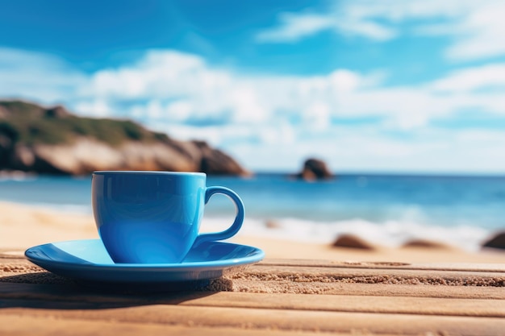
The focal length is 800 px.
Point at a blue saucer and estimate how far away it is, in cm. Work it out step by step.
Pixel: (138, 273)
Endpoints: (27, 257), (259, 260)
Apparent span = √((259 − 27)² + (260 − 257)²) = 232 px
Actual span ≈ 14.5 cm
Depth = focal length × actual span / apparent span = 800 × 14.5 / 232 = 50.0 cm
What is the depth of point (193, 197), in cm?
56.6
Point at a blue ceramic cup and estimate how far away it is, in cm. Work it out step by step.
Pixel: (154, 214)
Endpoints: (94, 214), (243, 214)
Apparent span = 243 − 94 = 149 px
Actual span ≈ 10.3 cm
Depth = focal length × actual span / apparent span = 800 × 10.3 / 149 = 55.3 cm
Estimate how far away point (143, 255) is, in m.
0.560
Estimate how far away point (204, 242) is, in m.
0.623
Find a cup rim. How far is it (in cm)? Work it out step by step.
Pixel: (148, 172)
Endpoints: (93, 172), (206, 174)
Apparent span = √((206 − 93)² + (174 − 172)²) = 113 px
Actual span ≈ 7.7 cm
Depth = focal length × actual span / apparent span = 800 × 7.7 / 113 = 54.5 cm
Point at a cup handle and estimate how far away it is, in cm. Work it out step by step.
Pixel: (237, 217)
Endpoints: (216, 239), (231, 189)
Apparent span = √((231 − 216)² + (239 − 189)²) = 52 px
Actual span ≈ 3.8 cm
Depth = focal length × actual span / apparent span = 800 × 3.8 / 52 = 58.5 cm
